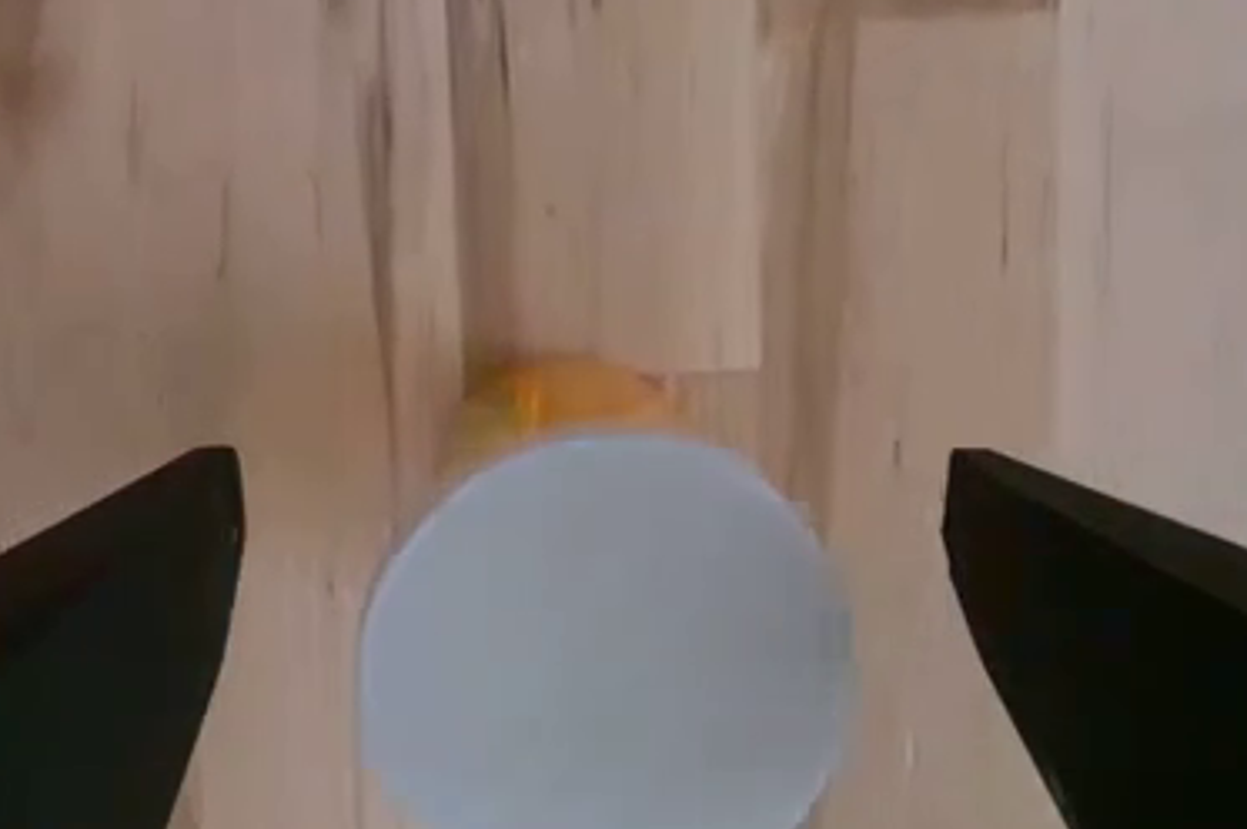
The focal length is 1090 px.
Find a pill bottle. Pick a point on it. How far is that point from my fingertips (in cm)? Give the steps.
Where the fingertips would meet: at (612, 488), depth ≈ 10.9 cm
Pill bottle: at (606, 656), depth ≈ 9.3 cm
Ahead = object depth − fingertip depth = 9.3 − 10.9 = -1.6 cm
Right of the fingertips ≈ -0.2 cm
Down from the fingertips ≈ 1.2 cm
Straight-line distance = √(ahead² + right² + down²) = √((-1.6)² + (-0.2)² + 1.2²) = 2.0 cm
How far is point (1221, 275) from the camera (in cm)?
15.8
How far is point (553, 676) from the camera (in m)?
0.09
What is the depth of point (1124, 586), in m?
0.08
